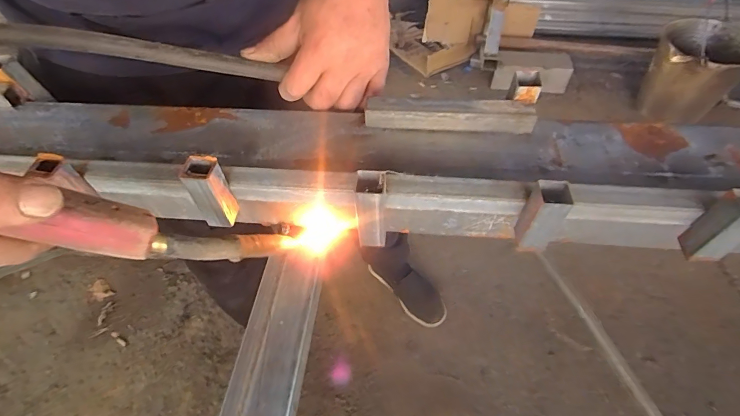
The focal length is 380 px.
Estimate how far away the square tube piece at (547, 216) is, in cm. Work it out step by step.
Opposite edges: (560, 181), (527, 251)
Physical size ~ 5.5 cm
Apparent size = sqrt((560 - 527)**2 + (251 - 181)**2) = 77 px
Distance from the camera = focal length * physical size / apparent size = 380 * 5.5 / 77 = 27.1 cm
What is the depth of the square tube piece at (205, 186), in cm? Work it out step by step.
Opposite edges: (192, 155), (228, 227)
Physical size ~ 6.1 cm
Apparent size = sqrt((228 - 192)**2 + (227 - 155)**2) = 80 px
Distance from the camera = focal length * physical size / apparent size = 380 * 6.1 / 80 = 29.0 cm
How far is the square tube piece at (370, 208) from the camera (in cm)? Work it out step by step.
Opposite edges: (370, 170), (370, 246)
Physical size ~ 5.7 cm
Apparent size = 246 - 170 = 76 px
Distance from the camera = focal length * physical size / apparent size = 380 * 5.7 / 76 = 28.5 cm
